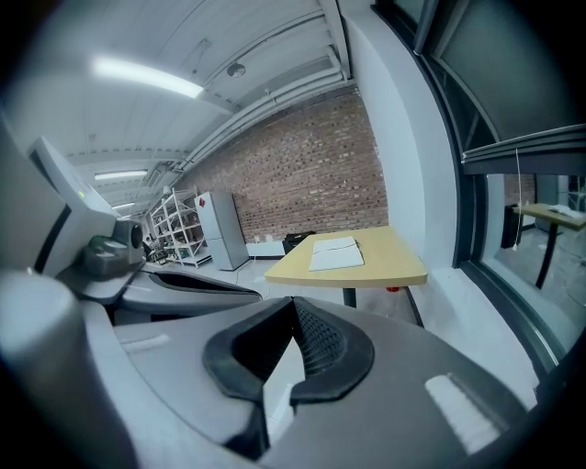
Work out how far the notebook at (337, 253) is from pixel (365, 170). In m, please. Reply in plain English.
Close to 7.10 metres.
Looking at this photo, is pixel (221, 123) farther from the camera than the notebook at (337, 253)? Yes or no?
Yes.
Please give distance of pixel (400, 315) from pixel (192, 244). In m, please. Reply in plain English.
Looks like 17.83 metres.
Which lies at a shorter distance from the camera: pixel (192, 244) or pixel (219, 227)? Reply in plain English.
Should be pixel (219, 227).
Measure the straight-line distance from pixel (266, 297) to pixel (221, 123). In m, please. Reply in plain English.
Best guess: 14.49 metres.
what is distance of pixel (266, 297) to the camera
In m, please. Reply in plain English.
7.22 metres.
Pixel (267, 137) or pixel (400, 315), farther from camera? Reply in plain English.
Pixel (267, 137) is further.
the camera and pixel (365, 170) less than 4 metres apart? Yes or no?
No.
